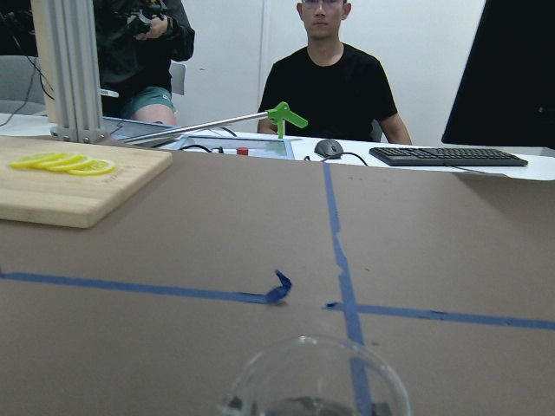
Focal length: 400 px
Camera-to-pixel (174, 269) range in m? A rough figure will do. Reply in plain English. 0.33 metres from the camera.
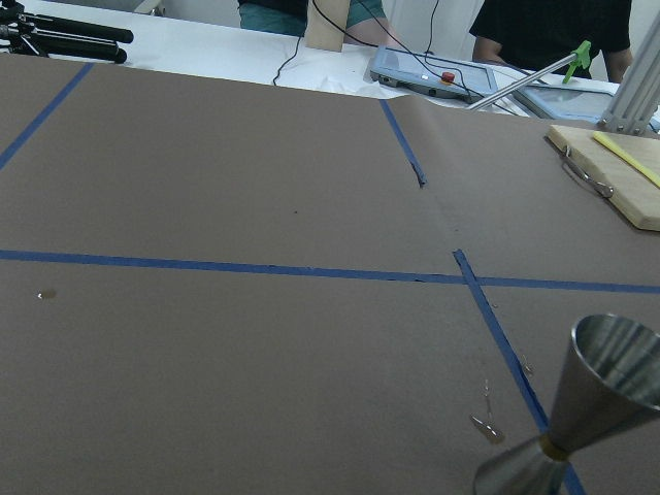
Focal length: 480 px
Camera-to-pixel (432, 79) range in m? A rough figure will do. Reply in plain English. 1.08 metres from the camera.
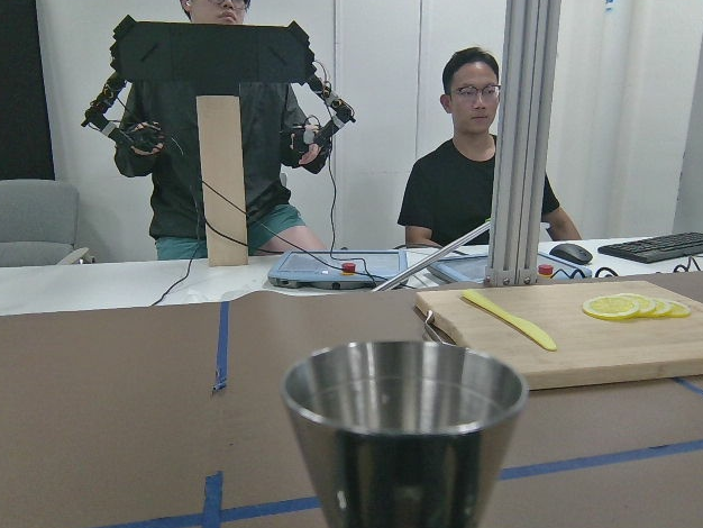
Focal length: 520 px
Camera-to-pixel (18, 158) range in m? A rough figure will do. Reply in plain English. 2.15 metres from the camera.
